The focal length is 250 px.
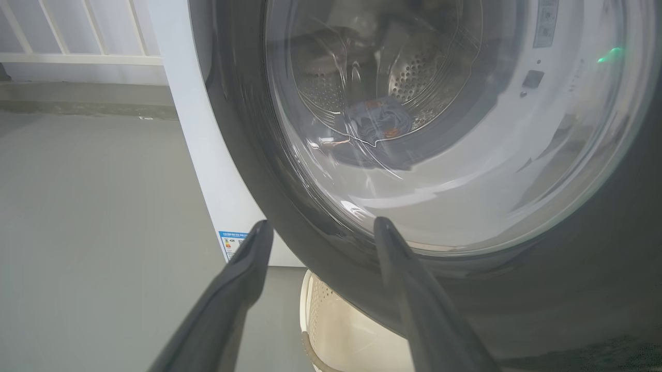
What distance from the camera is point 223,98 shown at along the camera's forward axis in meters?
0.300

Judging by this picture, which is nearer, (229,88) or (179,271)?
(229,88)

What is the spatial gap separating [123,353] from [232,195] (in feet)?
1.027

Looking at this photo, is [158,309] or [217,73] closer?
[217,73]

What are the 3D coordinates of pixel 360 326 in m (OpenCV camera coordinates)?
(0.061, 0.283, 0.479)

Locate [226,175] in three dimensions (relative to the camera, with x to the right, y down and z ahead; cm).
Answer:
(-17.1, -0.5, 42.6)

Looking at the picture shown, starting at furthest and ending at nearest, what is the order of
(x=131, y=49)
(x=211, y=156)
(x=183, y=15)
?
(x=131, y=49) → (x=211, y=156) → (x=183, y=15)

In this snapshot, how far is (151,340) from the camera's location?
41.7 cm

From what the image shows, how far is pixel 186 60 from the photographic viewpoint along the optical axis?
1.051 ft

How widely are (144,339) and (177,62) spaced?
0.454 m

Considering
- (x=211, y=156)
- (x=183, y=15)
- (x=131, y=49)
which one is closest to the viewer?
(x=183, y=15)

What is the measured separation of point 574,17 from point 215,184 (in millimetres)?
553

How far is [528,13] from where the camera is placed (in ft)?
0.968

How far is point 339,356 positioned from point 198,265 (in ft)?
1.119

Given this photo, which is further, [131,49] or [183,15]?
[131,49]

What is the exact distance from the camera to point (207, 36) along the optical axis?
276 millimetres

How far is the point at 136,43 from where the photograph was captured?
3.443ft

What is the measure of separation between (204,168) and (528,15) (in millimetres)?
500

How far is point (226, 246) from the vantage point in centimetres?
54.0

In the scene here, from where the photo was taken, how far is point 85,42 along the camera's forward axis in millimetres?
1044

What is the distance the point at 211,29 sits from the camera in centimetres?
27.3

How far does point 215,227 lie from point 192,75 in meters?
0.294

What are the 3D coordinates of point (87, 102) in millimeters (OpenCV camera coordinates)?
(-1043, -329, 1056)
